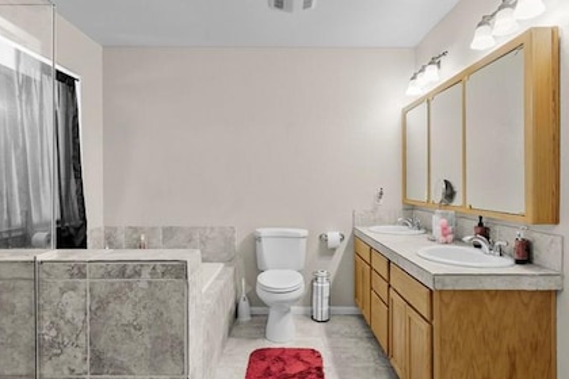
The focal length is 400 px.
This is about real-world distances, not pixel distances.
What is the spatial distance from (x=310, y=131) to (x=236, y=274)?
4.73 feet

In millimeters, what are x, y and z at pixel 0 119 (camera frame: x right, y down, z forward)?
(-915, -226, 1284)

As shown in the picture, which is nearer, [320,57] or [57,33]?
[57,33]

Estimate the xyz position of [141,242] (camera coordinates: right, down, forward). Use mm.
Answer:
(-1279, 477, 3579)

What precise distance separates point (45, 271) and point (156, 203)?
2.36m

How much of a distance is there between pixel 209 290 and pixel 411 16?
2.43 meters

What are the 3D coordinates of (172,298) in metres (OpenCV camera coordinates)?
(-0.36, 0.35, 1.29)

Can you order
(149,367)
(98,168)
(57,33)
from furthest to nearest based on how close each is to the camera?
(98,168) → (57,33) → (149,367)

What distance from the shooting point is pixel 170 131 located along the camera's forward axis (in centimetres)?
359

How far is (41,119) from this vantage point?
1.48 metres

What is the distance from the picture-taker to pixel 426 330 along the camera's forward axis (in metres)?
1.83

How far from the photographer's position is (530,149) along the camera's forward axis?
175 centimetres

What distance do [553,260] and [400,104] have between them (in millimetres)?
2152

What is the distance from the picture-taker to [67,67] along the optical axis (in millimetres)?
3033

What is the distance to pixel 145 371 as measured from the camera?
1293 mm

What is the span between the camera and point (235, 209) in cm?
360

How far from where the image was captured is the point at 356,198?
3.60m

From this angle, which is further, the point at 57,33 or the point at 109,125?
the point at 109,125

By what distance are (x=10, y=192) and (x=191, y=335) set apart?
0.76 meters

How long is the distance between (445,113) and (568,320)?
1.51 metres

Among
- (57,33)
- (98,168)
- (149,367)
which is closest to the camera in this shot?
(149,367)

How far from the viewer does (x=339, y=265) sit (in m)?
3.62

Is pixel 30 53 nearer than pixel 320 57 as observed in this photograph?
Yes
